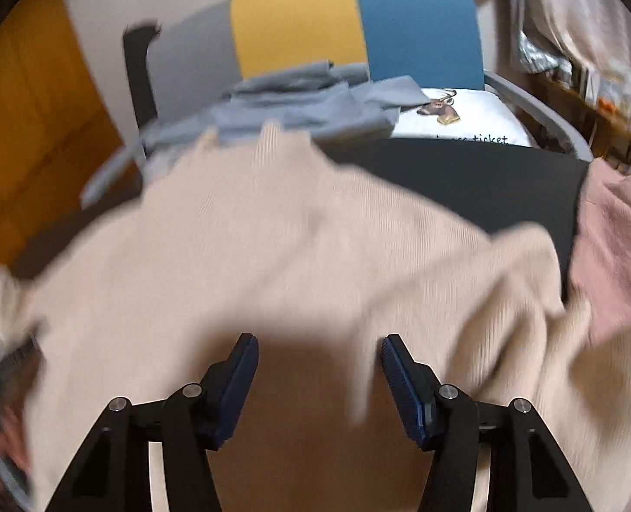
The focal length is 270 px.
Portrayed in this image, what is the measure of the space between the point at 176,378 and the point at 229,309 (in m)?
0.063

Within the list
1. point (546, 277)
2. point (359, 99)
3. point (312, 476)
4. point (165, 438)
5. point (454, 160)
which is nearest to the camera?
point (165, 438)

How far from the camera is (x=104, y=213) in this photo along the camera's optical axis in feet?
1.170

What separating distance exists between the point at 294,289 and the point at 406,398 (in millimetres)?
115

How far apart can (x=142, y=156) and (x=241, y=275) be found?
0.846m

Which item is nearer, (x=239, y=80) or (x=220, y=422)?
(x=220, y=422)

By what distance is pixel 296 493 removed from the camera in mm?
99

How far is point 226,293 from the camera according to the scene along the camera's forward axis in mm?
188

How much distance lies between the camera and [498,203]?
216 millimetres

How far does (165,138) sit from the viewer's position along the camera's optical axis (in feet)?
2.172

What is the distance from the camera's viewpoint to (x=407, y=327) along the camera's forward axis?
144 millimetres

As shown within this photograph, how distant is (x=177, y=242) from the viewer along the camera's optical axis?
0.228m

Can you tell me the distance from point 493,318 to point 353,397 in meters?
0.096

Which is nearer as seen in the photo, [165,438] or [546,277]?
[165,438]

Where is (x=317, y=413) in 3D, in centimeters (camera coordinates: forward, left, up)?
(12.8, -0.1, -8.6)

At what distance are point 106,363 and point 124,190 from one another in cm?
35.6

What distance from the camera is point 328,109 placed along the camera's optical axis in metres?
0.569

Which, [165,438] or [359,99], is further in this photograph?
[359,99]

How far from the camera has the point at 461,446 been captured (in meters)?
0.047

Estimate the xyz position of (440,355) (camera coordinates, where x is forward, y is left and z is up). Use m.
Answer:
(0.132, -0.071, -0.056)

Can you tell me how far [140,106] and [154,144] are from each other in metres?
0.345

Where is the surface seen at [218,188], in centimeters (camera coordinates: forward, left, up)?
(27.0, 10.5, 7.4)

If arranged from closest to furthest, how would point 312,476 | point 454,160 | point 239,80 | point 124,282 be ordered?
point 312,476, point 124,282, point 454,160, point 239,80
